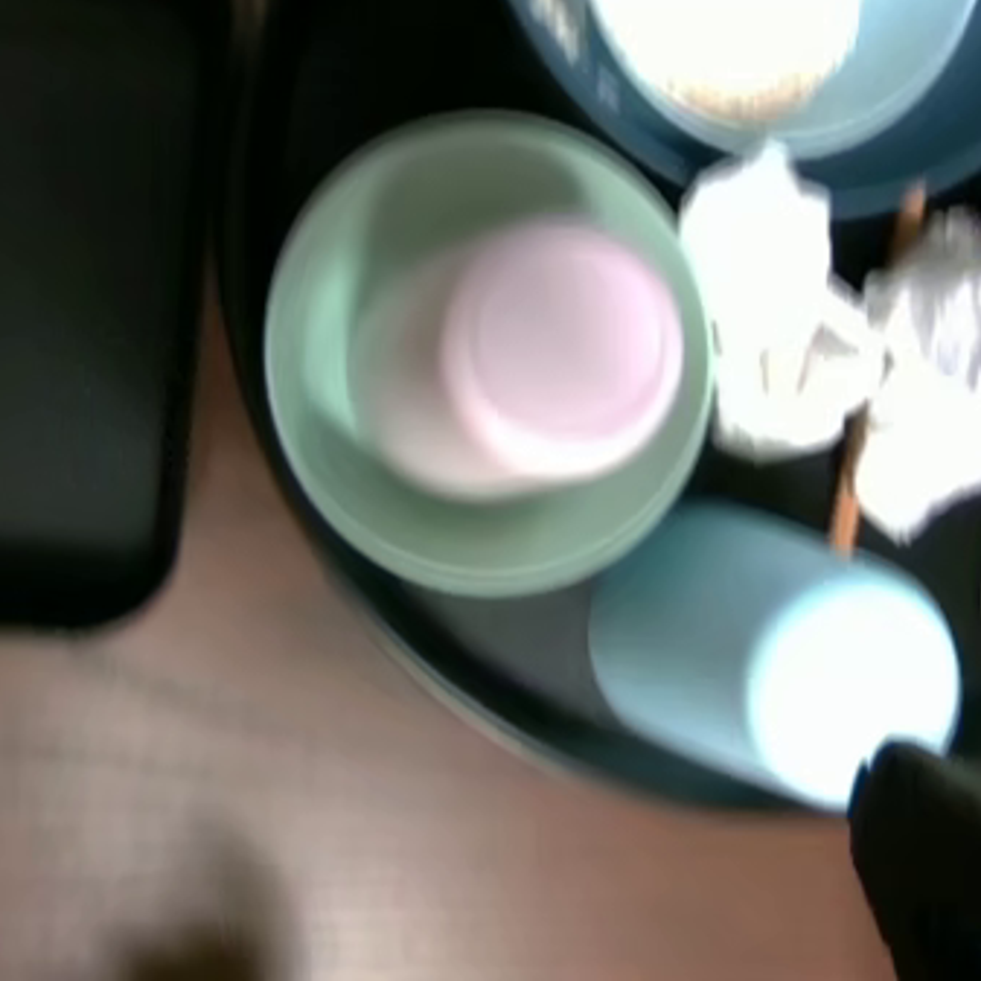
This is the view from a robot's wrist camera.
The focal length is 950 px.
For the fingers to line up with the green bowl at x=350, y=429, the hand should shift 1.6 cm to the left.
The approach depth from the fingertips to the green bowl at x=350, y=429 is about 15.7 cm.
